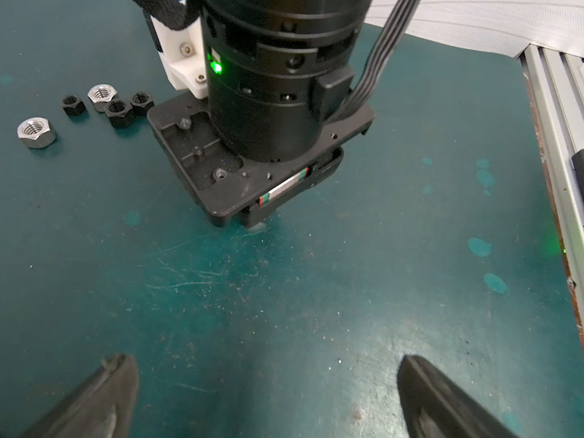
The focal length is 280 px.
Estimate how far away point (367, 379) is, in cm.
17.2
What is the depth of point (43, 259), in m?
0.192
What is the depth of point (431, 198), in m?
0.246
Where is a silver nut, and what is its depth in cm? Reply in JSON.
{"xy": [36, 133], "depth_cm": 23.5}
